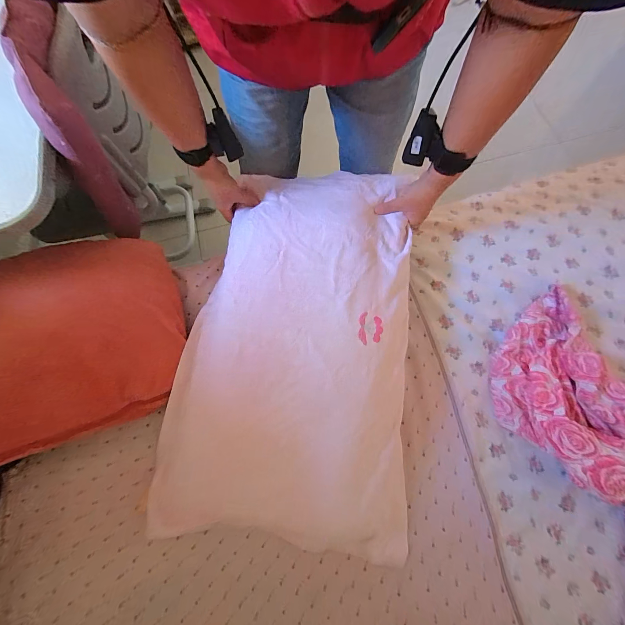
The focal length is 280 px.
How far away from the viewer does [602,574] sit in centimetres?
42.4

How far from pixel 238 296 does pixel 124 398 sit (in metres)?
0.244

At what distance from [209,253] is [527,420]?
1106 millimetres

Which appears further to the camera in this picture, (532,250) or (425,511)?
(532,250)

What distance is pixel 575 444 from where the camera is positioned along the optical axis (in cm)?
41.9

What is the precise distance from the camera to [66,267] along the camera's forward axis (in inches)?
21.38

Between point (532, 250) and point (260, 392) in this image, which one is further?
point (532, 250)

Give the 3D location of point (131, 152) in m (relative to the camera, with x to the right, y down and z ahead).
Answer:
(-0.402, -0.354, 0.624)

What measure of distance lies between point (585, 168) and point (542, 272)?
1.073ft

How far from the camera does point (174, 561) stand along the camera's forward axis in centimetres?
45.8

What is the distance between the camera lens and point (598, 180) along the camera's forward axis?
0.613 m

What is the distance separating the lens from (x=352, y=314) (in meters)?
0.449

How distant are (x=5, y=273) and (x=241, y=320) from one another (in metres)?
0.468

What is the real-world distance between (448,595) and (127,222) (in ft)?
2.960

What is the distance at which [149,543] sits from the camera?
459 millimetres

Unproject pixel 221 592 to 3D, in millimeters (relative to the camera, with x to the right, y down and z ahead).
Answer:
(-144, 444, 447)

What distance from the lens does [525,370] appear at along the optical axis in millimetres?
483

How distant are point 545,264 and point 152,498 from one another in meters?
0.804

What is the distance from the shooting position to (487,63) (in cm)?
30.2

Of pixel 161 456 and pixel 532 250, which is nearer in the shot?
pixel 161 456

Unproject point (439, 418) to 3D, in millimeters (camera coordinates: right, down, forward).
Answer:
(225, 187, 499)
